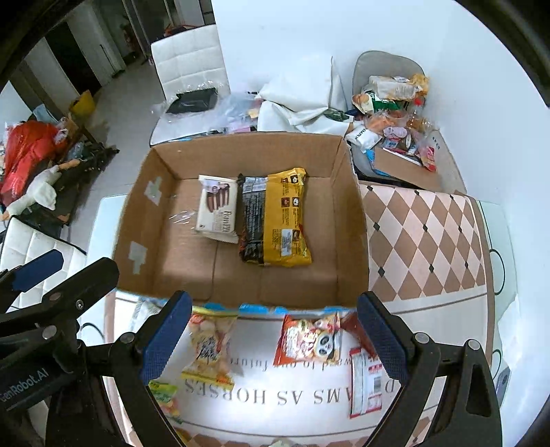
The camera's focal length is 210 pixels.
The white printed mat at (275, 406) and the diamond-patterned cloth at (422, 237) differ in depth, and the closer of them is the white printed mat.
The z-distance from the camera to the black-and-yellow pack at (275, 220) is 30.6 centimetres.
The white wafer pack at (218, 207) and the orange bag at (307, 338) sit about 23.7 centimetres from each other.
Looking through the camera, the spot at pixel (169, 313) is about 8.4 centimetres away.
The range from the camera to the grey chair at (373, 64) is 60.8 centimetres.
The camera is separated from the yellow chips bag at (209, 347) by 25.8 centimetres.
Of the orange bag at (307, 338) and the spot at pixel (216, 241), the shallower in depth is the orange bag at (307, 338).
